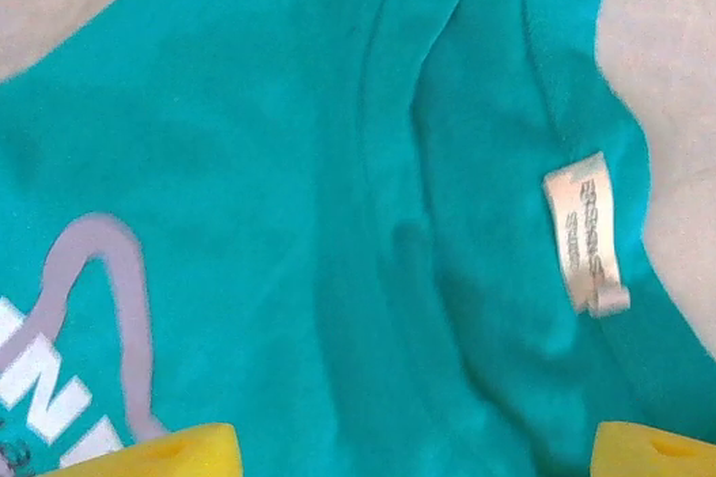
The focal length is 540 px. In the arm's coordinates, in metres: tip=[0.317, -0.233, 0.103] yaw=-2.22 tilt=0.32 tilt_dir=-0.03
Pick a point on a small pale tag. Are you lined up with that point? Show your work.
Small pale tag: pixel (579, 188)
Going straight down, the gripper lands at: (452, 339)
Gap right in the image ≈ 0.032 m
Gap up in the image ≈ 0.042 m
Image right, in the arm's axes = (cos(yaw), sin(yaw)) = (cos(-2.22), sin(-2.22)) = (-0.605, -0.797)
Image up, in the arm's axes = (-sin(yaw), cos(yaw)) = (0.797, -0.605)
Move = gap right × image right + gap up × image up = 0.032 × (-0.605, -0.797) + 0.042 × (0.797, -0.605) = (0.014, -0.051) m
New position = tip + move = (0.317, -0.233) + (0.014, -0.051) = (0.331, -0.284) m
Distance to move = √(0.014² + (-0.051)²) = 0.053 m
Lined up (within 0.02 m)? 0.053 ≥ 0.02, so no
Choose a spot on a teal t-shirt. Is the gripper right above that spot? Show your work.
Teal t-shirt: pixel (275, 170)
Going straight down, the gripper lands at: (452, 339)
Gap right in the image ≈ -0.055 m
Gap up in the image ≈ 0.046 m
Image right, in the arm's axes = (cos(yaw), sin(yaw)) = (cos(-2.22), sin(-2.22)) = (-0.605, -0.797)
Image up, in the arm's axes = (-sin(yaw), cos(yaw)) = (0.797, -0.605)
Move = gap right × image right + gap up × image up = -0.055 × (-0.605, -0.797) + 0.046 × (0.797, -0.605) = (0.070, 0.016) m
New position = tip + move = (0.317, -0.233) + (0.070, 0.016) = (0.387, -0.217) m
Distance to move = √(0.070² + 0.016²) = 0.072 m
Lined up (within 0.02 m)? 0.072 ≥ 0.02, so no
